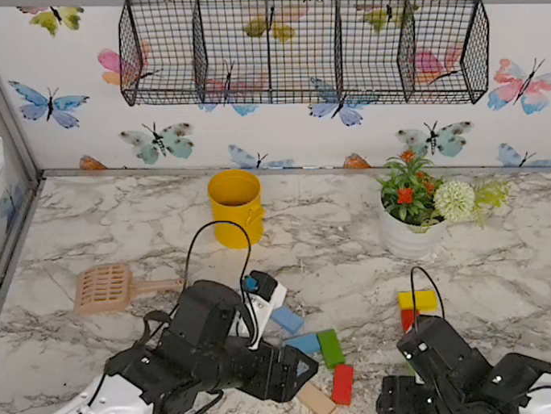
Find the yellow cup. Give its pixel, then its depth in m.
(238, 202), 1.057 m
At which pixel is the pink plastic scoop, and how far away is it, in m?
(101, 288), 1.037 m
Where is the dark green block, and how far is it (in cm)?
(332, 355), 97.6 cm
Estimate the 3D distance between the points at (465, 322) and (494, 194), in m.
0.22
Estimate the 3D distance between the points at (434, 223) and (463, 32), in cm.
31.3
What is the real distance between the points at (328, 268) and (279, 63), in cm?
36.6
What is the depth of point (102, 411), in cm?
54.4
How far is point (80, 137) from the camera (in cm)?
120.9
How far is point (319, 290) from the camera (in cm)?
105.5
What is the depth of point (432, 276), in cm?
107.9
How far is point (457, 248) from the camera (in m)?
1.12
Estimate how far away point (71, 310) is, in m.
1.03
